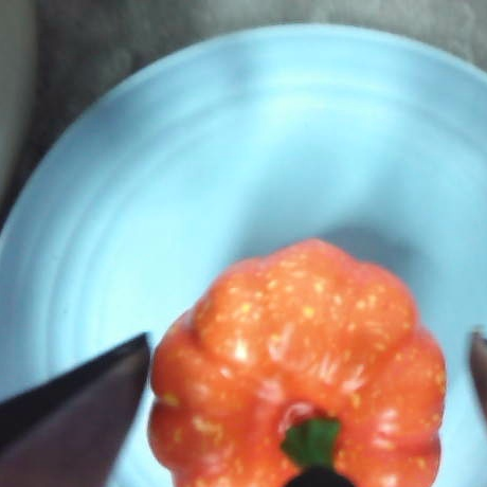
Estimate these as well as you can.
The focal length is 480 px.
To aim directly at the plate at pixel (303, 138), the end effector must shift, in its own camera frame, up.
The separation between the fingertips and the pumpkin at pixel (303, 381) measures 2.2 cm.
